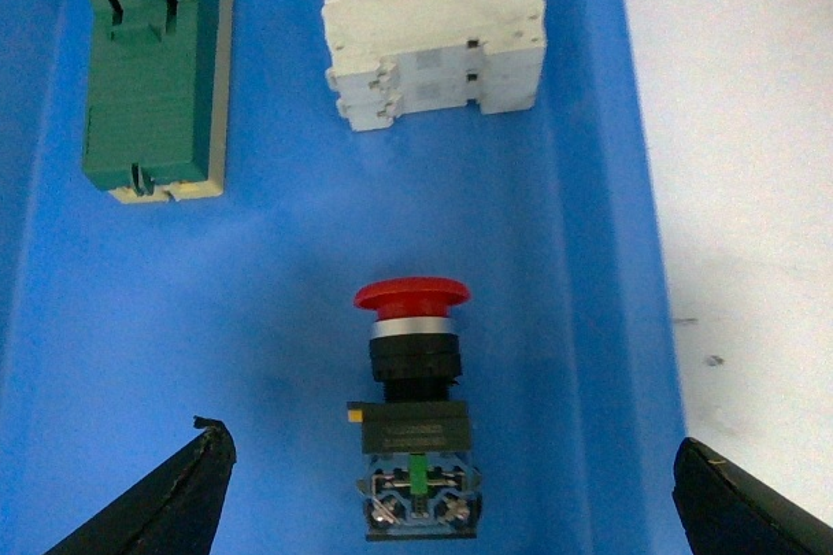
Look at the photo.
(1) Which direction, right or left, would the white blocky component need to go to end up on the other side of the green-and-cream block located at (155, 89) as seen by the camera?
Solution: left
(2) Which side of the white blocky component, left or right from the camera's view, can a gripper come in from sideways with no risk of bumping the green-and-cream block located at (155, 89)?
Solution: right
